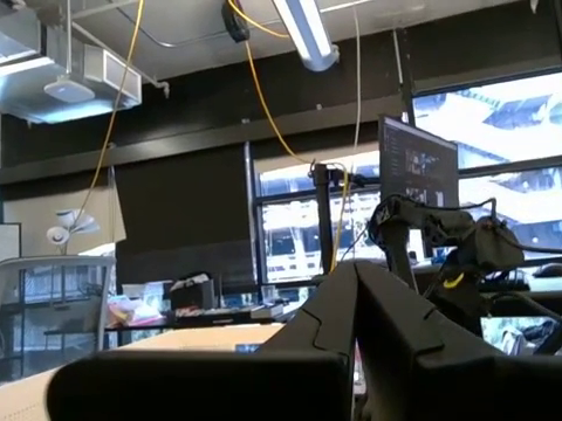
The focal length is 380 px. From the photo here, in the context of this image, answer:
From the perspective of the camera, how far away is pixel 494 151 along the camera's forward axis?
10.776 feet

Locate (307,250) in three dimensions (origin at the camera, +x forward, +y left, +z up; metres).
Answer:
(3.597, -0.255, -0.385)

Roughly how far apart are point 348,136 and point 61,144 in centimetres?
316.8

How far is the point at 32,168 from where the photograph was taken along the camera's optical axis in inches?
175.34

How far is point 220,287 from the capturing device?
3697 millimetres

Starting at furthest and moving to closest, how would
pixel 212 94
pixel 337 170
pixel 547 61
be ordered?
pixel 212 94
pixel 547 61
pixel 337 170

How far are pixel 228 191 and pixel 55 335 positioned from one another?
243.3cm

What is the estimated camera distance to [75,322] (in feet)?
4.833

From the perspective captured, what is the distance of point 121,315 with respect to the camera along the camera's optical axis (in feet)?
8.269

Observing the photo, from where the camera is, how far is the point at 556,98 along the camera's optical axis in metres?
3.140

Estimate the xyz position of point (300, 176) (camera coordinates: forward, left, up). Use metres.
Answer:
(3.635, -0.190, 0.329)

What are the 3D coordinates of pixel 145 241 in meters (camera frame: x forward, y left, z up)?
(4.000, 1.382, -0.321)

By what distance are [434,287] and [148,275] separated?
12.510ft

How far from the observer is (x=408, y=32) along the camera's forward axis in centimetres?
341.7

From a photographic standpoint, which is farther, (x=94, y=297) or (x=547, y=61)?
(x=547, y=61)

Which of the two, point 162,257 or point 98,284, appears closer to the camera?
point 98,284

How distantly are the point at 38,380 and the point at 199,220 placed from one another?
135.78 inches

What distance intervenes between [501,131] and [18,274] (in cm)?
358.7

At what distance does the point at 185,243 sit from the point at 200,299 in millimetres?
1125

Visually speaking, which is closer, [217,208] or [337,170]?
[337,170]

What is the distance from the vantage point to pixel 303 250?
360.4 centimetres

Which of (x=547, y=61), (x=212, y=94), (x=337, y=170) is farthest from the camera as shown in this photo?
(x=212, y=94)

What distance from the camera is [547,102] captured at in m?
3.160
